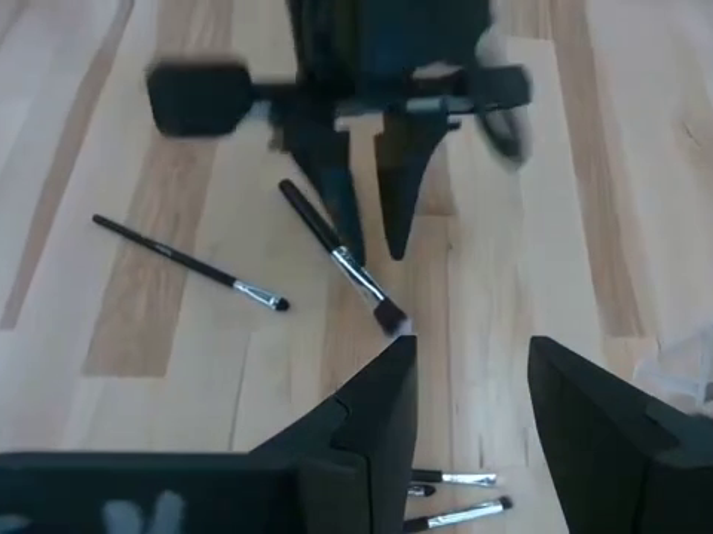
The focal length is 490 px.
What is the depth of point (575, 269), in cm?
32.7
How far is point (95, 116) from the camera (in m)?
0.343
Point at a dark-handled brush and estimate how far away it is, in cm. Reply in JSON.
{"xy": [253, 291], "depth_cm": 29.8}
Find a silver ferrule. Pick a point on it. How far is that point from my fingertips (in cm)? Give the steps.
Where the fingertips would meet: pixel (474, 351), depth ≈ 10.9 cm
Silver ferrule: pixel (378, 295), depth ≈ 30.3 cm
Forward = object depth − fingertip depth = 30.3 − 10.9 = 19.4 cm
Right of the fingertips ≈ -4.1 cm
Down from the fingertips ≈ -0.2 cm
Straight-line distance = √(forward² + right² + down²) = √(19.4² + (-4.1)² + (-0.2)²) = 19.8 cm
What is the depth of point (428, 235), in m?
0.328
